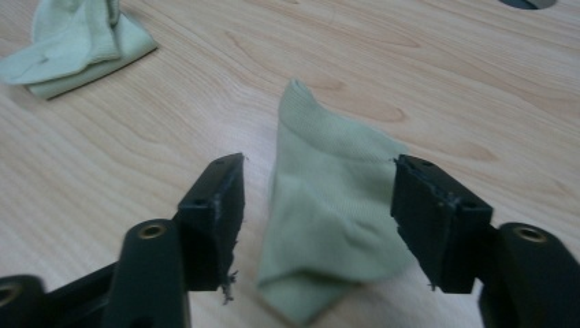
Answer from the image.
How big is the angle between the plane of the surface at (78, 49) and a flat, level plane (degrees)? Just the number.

4

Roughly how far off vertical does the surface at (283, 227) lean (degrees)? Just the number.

85

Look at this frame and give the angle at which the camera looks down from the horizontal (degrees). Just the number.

60

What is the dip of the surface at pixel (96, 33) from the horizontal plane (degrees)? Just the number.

27

